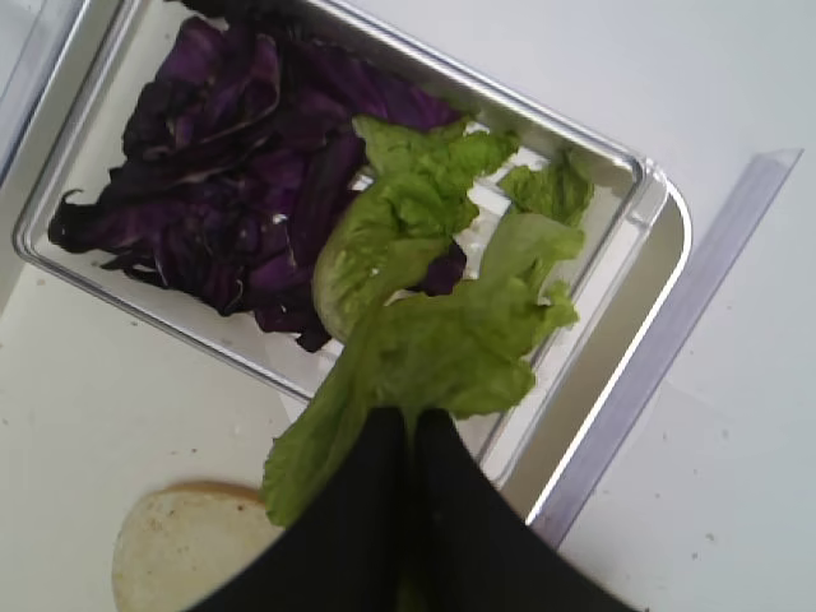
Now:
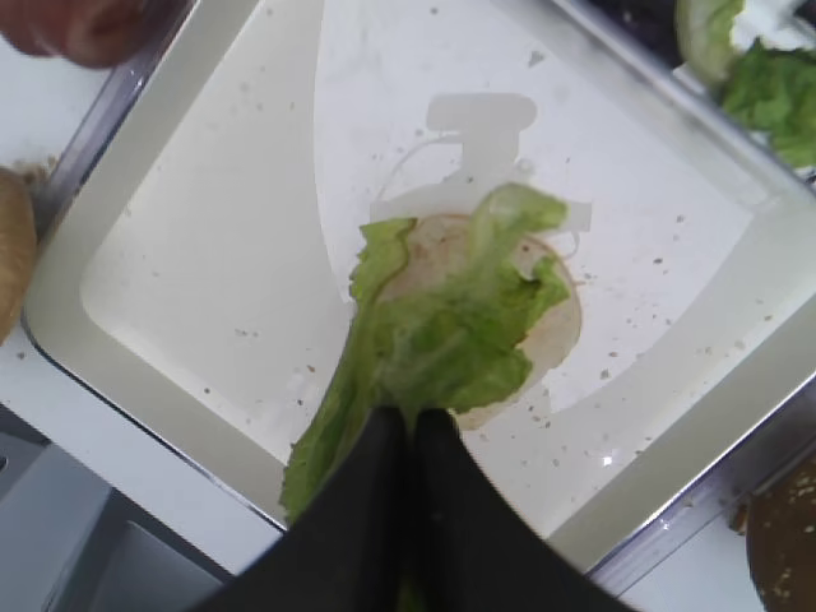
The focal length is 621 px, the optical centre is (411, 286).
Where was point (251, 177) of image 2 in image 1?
[8, 486]
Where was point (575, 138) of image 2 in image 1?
[270, 405]
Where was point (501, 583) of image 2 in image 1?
on the gripper
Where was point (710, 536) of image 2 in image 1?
out of view
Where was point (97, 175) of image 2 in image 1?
out of view
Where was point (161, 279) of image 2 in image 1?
out of view
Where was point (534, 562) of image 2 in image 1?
on the gripper
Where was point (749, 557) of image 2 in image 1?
out of view
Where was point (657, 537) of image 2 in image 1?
out of view
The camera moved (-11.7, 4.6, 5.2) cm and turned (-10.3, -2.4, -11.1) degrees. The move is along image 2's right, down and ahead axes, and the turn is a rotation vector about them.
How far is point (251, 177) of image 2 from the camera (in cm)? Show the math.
In image 1: (8, 486)
Lens distortion: small
Without the rotation = (8, 486) rotated by (10.3, 2.4, 11.1) degrees = (36, 292)
Parallax in x = 36 - 251 = -215 px
Pixels from centre = 36 - 411 = -375 px
Depth = (focal length * move right - pixels from centre * move ahead) / parallax = (621 * (-11.7) - (-375) * 5.2) / (-215) = (-7265.7 - (-1950)) / (-215) = -5315.7 / (-215) = 24.7 cm
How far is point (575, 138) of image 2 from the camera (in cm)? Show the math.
In image 1: (270, 405)
Lens distortion: small
Without the rotation = (270, 405) rotated by (10.3, 2.4, 11.1) degrees = (290, 266)
Parallax in x = 290 - 575 = -285 px
Pixels from centre = 290 - 411 = -121 px
Depth = (focal length * move right - pixels from centre * move ahead) / parallax = (621 * (-11.7) - (-121) * 5.2) / (-285) = (-7265.7 - (-629.2)) / (-285) = -6636.5 / (-285) = 23.3 cm
